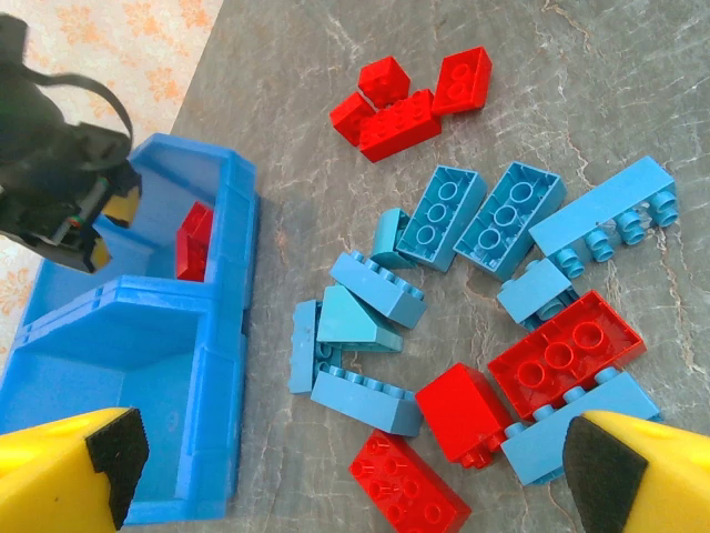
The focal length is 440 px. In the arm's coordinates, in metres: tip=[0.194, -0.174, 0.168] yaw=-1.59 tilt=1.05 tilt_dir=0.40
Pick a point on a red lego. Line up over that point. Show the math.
Red lego: at (415, 500)
Spot straight below the gripper: (533, 455)
Gap right in the image: about -0.067 m
Gap up in the image: about -0.018 m
Image right, in the arm's axes = (cos(yaw), sin(yaw)) = (cos(-1.59), sin(-1.59)) = (-0.019, -1.000)
Image up, in the arm's axes = (-sin(yaw), cos(yaw)) = (1.000, -0.019)
Move = gap right * image right + gap up * image up = -0.067 * (-0.019, -1.000) + (-0.018) * (1.000, -0.019) = (-0.017, 0.067) m
New position = tip + move = (0.194, -0.174) + (-0.017, 0.067) = (0.177, -0.107) m
Distance to move = sqrt((-0.017)^2 + 0.067^2) = 0.069 m
Lined up already (within 0.02 m)? 0.069 >= 0.02, so no
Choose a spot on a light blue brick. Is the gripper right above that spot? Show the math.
Light blue brick: at (455, 193)
Spot straight below the gripper: (533, 455)
Gap right in the image: about -0.022 m
Gap up in the image: about 0.154 m
Image right, in the arm's axes = (cos(yaw), sin(yaw)) = (cos(-1.59), sin(-1.59)) = (-0.019, -1.000)
Image up, in the arm's axes = (-sin(yaw), cos(yaw)) = (1.000, -0.019)
Move = gap right * image right + gap up * image up = -0.022 * (-0.019, -1.000) + 0.154 * (1.000, -0.019) = (0.154, 0.019) m
New position = tip + move = (0.194, -0.174) + (0.154, 0.019) = (0.348, -0.155) m
Distance to move = sqrt(0.154^2 + 0.019^2) = 0.155 m
Lined up (within 0.02 m)? 0.155 >= 0.02, so no
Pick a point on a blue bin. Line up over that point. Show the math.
Blue bin: at (127, 335)
Spot straight below the gripper: (533, 455)
Gap right in the image: about -0.324 m
Gap up in the image: about 0.107 m
Image right, in the arm's axes = (cos(yaw), sin(yaw)) = (cos(-1.59), sin(-1.59)) = (-0.019, -1.000)
Image up, in the arm's axes = (-sin(yaw), cos(yaw)) = (1.000, -0.019)
Move = gap right * image right + gap up * image up = -0.324 * (-0.019, -1.000) + 0.107 * (1.000, -0.019) = (0.113, 0.322) m
New position = tip + move = (0.194, -0.174) + (0.113, 0.322) = (0.307, 0.148) m
Distance to move = sqrt(0.113^2 + 0.322^2) = 0.341 m
Lined up already (within 0.02 m)? 0.341 >= 0.02, so no
